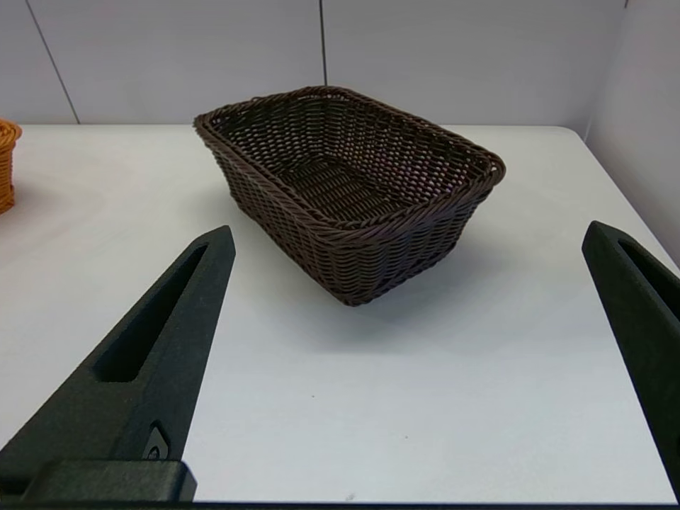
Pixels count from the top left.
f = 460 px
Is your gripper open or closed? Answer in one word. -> Open
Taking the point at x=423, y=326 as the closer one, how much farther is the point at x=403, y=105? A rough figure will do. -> Roughly 305 mm farther from the camera.
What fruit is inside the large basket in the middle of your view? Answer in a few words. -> None, the basket is empty.
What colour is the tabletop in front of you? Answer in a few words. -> It's white.
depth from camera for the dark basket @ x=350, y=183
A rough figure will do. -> Approximately 520 mm.
